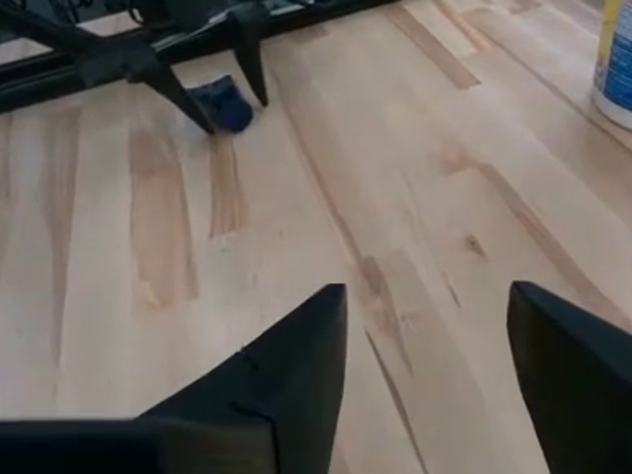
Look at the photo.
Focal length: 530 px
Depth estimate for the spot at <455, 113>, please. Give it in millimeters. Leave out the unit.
424
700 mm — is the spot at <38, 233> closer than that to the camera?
Yes
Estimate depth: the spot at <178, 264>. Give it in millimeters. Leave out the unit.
373
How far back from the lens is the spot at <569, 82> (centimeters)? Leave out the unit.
42.2
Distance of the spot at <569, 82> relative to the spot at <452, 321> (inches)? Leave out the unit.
10.2
